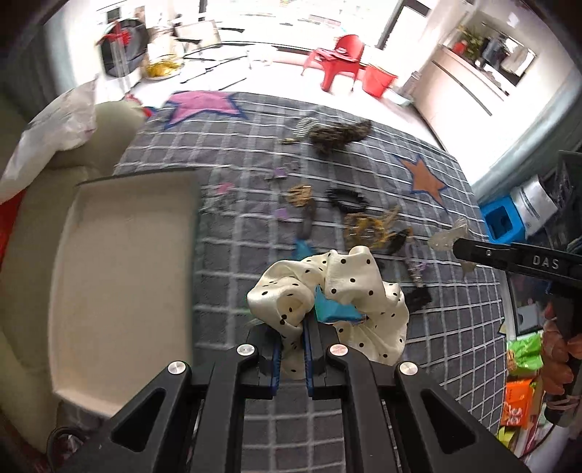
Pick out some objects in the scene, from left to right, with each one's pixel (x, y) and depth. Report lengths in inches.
black hair tie: [347, 201]; 12.6 in
red bucket: [375, 81]; 61.5 in

